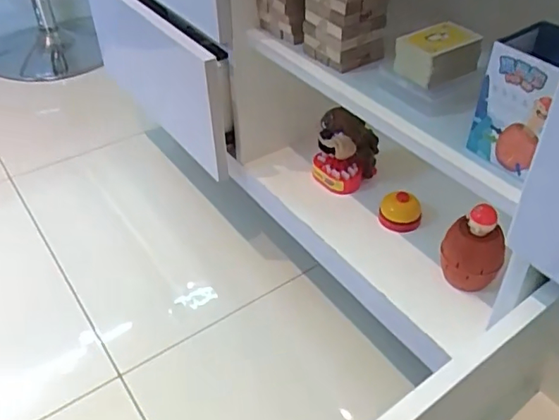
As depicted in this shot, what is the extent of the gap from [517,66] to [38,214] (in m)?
0.98

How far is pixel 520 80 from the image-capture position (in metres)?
0.47

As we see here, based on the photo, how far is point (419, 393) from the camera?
41.9cm

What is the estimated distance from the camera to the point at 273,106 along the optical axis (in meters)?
0.86

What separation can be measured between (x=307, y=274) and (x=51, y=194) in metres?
0.56

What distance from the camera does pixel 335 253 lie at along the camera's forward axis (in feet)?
2.53

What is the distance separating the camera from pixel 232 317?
3.017 ft

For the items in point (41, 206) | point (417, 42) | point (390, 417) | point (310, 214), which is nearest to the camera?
point (390, 417)

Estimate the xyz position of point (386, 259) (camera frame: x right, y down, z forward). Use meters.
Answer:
(0.155, 0.071, 0.782)

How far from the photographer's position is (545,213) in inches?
17.74

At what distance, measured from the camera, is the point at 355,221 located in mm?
812

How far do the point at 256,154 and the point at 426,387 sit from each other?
0.59 meters

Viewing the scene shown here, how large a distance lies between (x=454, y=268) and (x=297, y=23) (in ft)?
1.23

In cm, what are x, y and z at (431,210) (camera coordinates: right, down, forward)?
(23.3, 0.0, 82.4)

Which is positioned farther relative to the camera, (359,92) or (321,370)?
(321,370)

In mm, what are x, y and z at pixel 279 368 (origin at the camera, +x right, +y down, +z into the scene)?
(1, 255, 892)

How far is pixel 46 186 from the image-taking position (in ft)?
3.83

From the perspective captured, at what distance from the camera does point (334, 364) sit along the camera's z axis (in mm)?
887

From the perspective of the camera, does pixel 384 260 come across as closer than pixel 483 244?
No

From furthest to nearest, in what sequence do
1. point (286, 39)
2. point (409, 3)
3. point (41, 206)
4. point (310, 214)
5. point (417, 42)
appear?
point (41, 206), point (310, 214), point (286, 39), point (409, 3), point (417, 42)

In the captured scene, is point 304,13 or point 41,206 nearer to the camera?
point 304,13

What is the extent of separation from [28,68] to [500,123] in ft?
5.21

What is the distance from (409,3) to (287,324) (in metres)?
0.53
